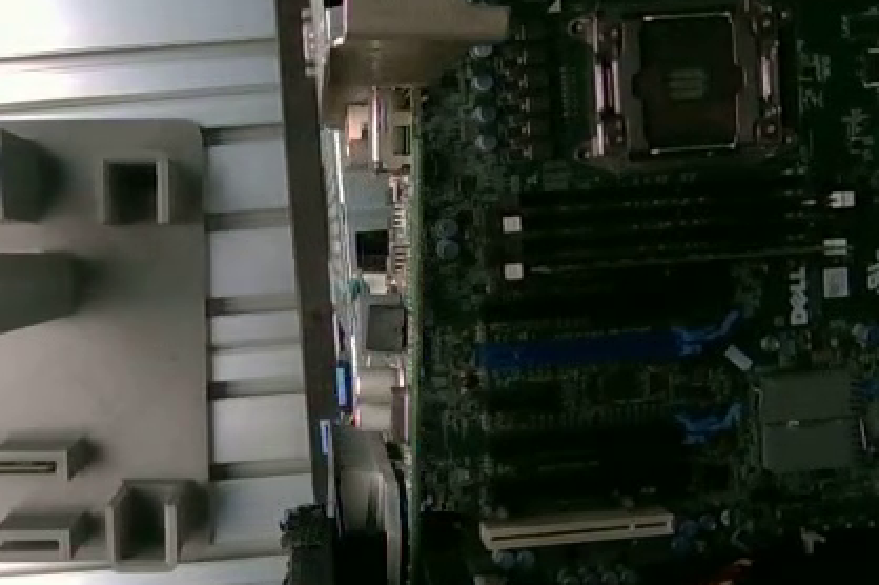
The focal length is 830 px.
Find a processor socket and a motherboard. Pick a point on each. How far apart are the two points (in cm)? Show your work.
Processor socket: at (686, 72), depth ~ 36.6 cm
Motherboard: at (709, 270), depth ~ 37.6 cm
Gap in the image plane ~ 8.9 cm
Depth gap = 37.6 - 36.6 = 1.0 cm
Total distance = sqrt(gap in the image plane**2 + depth gap**2) = sqrt(8.9**2 + 1.0**2) = 9.0 cm
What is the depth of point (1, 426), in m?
0.390
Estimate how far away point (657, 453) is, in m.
0.381
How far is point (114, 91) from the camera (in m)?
0.385
